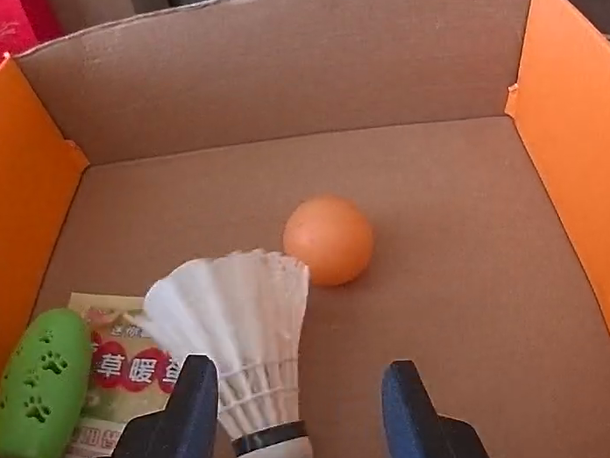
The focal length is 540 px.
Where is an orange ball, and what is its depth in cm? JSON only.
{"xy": [331, 239], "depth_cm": 22.4}
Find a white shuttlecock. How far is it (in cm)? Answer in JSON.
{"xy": [253, 339], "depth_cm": 17.9}
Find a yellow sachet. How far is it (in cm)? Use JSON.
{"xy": [117, 339], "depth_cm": 23.5}
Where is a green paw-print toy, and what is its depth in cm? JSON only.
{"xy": [39, 390], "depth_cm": 19.0}
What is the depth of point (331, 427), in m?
0.201
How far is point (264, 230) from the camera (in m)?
0.275
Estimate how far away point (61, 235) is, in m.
0.295
